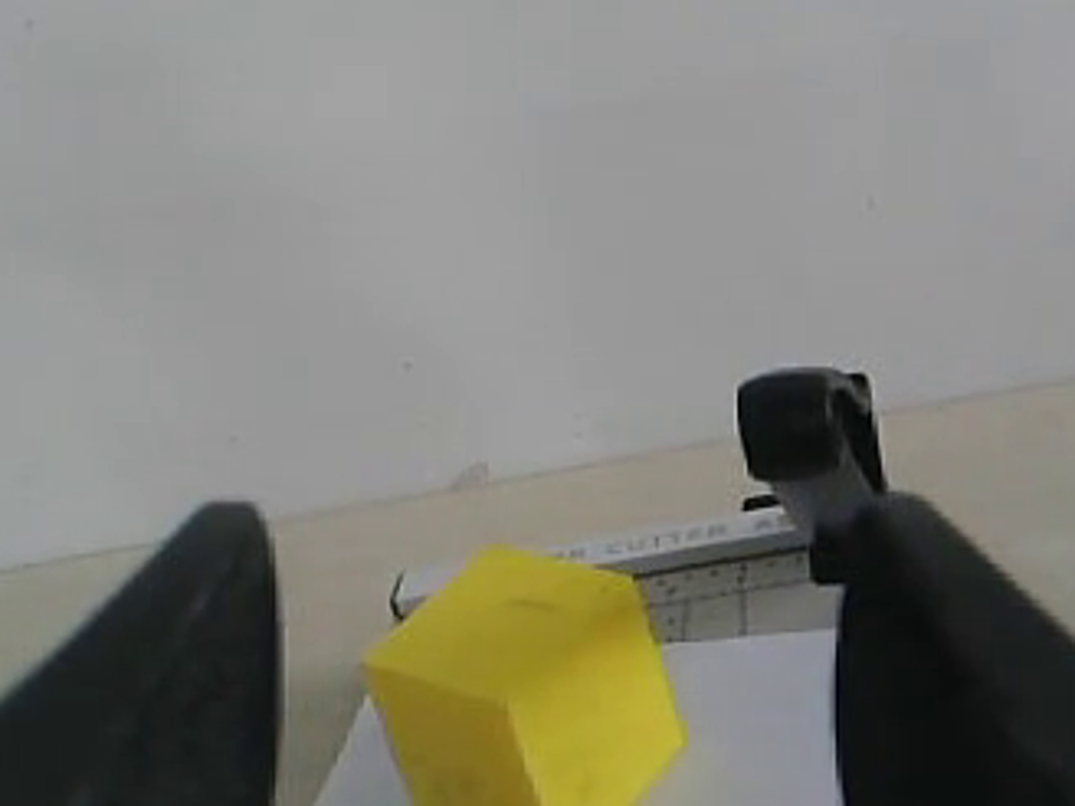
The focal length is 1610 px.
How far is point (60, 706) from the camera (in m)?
0.087
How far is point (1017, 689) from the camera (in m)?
0.089
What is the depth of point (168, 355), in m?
0.774
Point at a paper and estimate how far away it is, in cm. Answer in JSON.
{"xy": [748, 804], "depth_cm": 46.8}
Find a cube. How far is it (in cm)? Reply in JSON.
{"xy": [522, 692], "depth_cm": 44.4}
